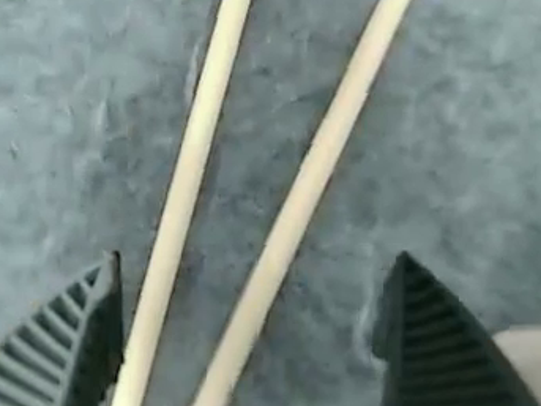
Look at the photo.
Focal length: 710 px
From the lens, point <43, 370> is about 0.10 m away.
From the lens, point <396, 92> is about 0.16 m away.
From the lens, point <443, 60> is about 0.16 m away.
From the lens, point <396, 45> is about 0.16 m away.
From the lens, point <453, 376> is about 0.10 m away.
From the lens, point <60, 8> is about 0.15 m away.
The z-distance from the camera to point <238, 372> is 0.15 m.
